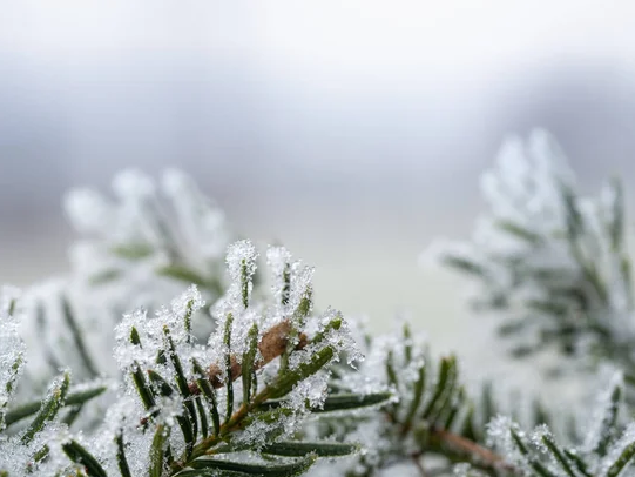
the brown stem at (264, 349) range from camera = 186 millimeters
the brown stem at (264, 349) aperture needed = 4 millimeters
